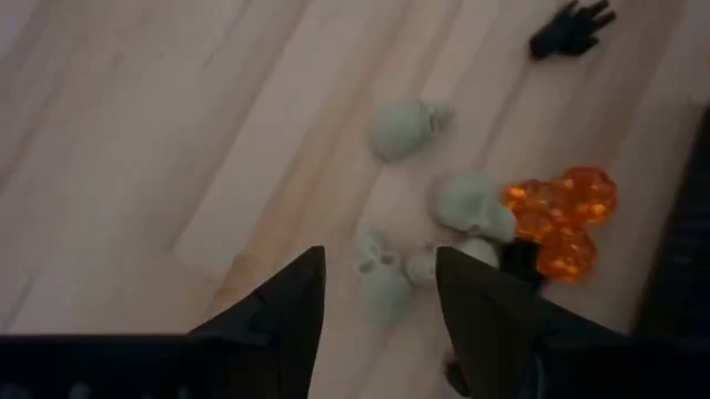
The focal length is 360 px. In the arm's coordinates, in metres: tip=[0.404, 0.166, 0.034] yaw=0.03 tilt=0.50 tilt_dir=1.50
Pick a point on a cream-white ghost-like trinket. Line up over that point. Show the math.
Cream-white ghost-like trinket: at (407, 122)
Where the gripper would land: (379, 263)
Gap right in the picture ≈ 0.009 m
Gap up in the picture ≈ 0.052 m
Picture right, in the arm's axes = (cos(yaw), sin(yaw)) = (cos(0.03), sin(0.03)) = (1.000, 0.030)
Picture up, in the arm's axes = (-sin(yaw), cos(yaw)) = (-0.030, 1.000)
Move = gap right × picture right + gap up × picture up = 0.009 × (1.000, 0.030) + 0.052 × (-0.030, 1.000) = (0.007, 0.052) m
Target = tip + move = (0.404, 0.166) + (0.007, 0.052) = (0.411, 0.218) m
Distance to move = √(0.007² + 0.052²) = 0.052 m
Already lined up (within 0.02 m)? 0.052 ≥ 0.02, so no
